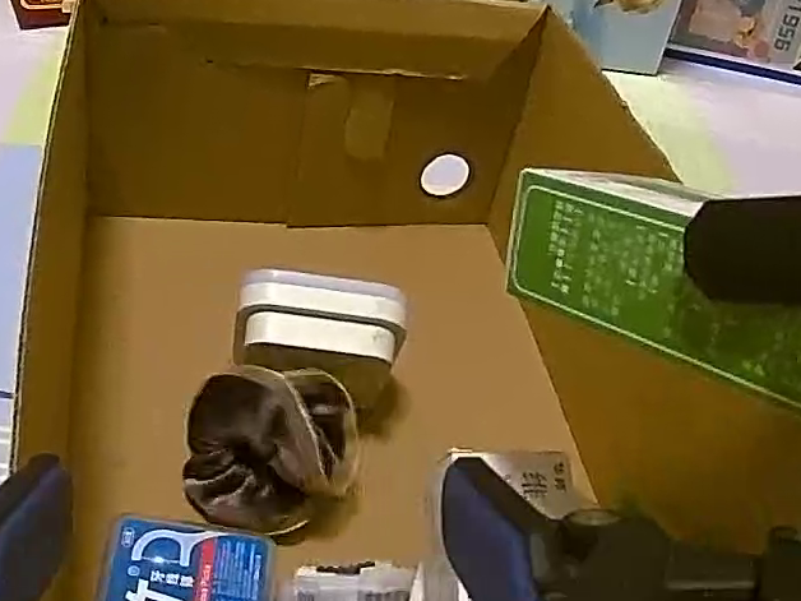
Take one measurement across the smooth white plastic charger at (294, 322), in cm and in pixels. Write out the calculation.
Actual size ≈ 6.1 cm
Edge pixels: (237, 304), (397, 357)
Size in pixels = √((397 − 237)² + (357 − 304)²) = 169 px
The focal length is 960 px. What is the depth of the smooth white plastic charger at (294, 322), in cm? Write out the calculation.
Depth = focal length × actual size / size in pixels = 960 × 6.1 / 169 = 34.7 cm
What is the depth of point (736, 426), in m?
0.267
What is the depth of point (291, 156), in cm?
44.6
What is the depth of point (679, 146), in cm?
57.7
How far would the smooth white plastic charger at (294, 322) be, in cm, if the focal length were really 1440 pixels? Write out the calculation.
Depth = focal length × actual size / size in pixels = 1440 × 6.1 / 169 = 52.0 cm
